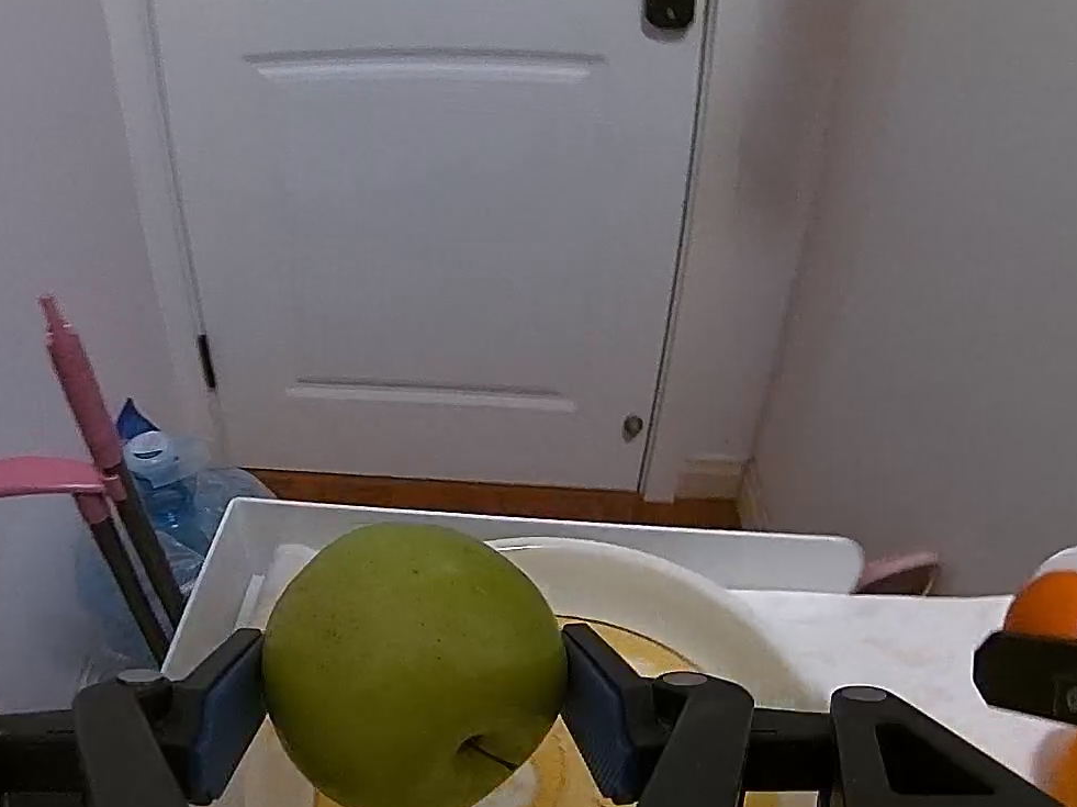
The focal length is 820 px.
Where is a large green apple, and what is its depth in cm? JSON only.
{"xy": [411, 651], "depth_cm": 11.9}
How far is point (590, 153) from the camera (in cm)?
105.8
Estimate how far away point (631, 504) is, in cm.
144.8
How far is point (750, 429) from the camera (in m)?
1.339
